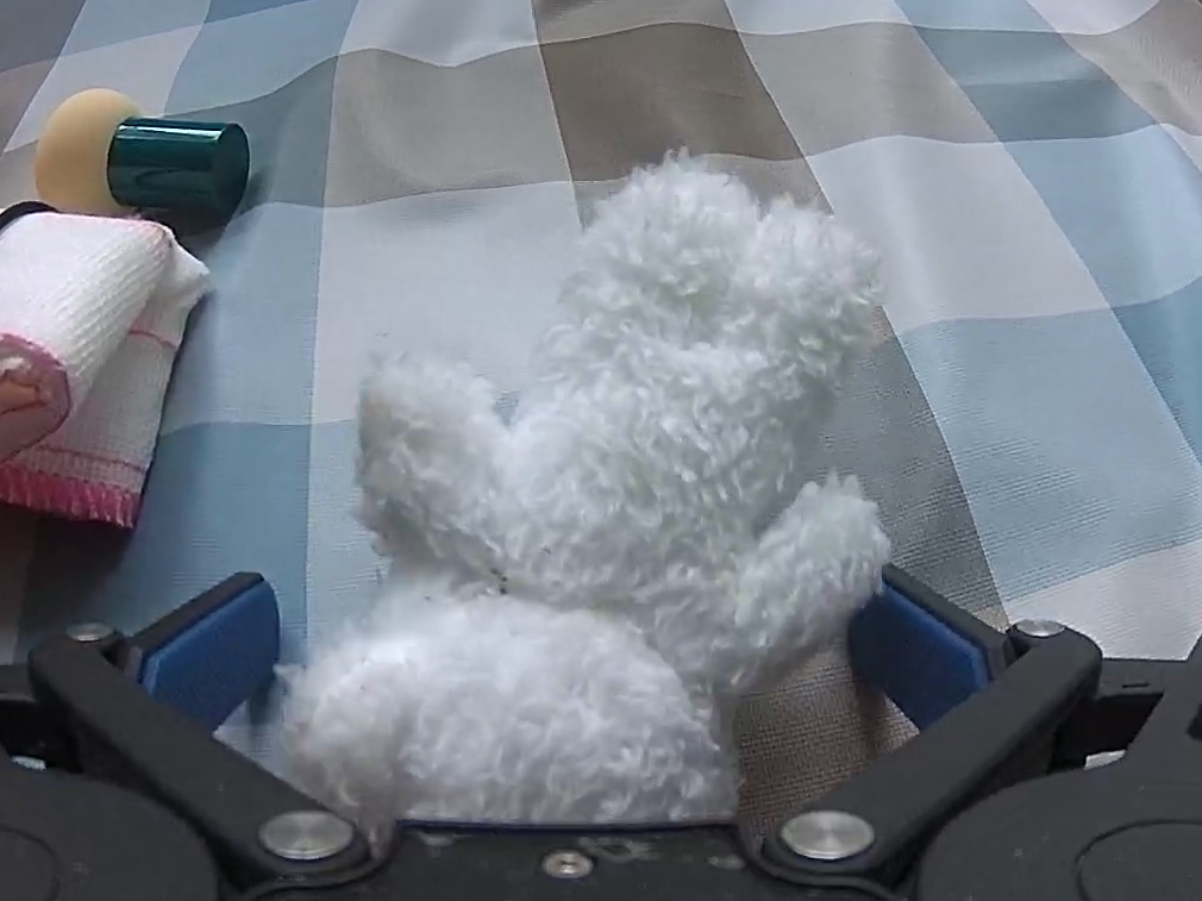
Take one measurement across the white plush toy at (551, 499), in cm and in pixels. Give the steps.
True span ≈ 7.3 cm
Edges: (360, 451), (878, 582)
Apparent span = √((878 - 360)² + (582 - 451)²) = 534 px
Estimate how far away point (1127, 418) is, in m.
0.166
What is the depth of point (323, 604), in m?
0.151
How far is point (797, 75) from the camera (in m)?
0.245
